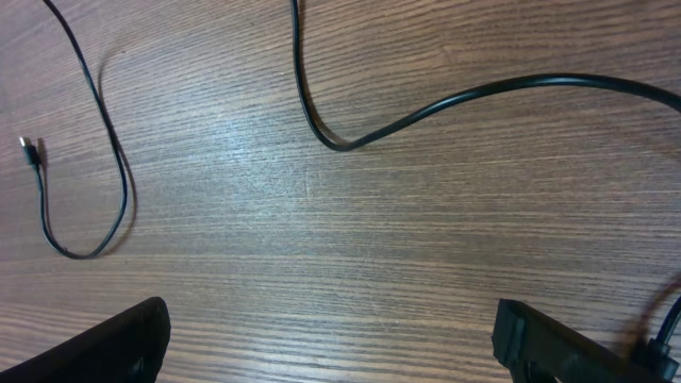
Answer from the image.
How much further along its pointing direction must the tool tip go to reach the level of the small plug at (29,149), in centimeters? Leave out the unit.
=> 20
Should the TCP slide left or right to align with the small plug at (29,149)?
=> left
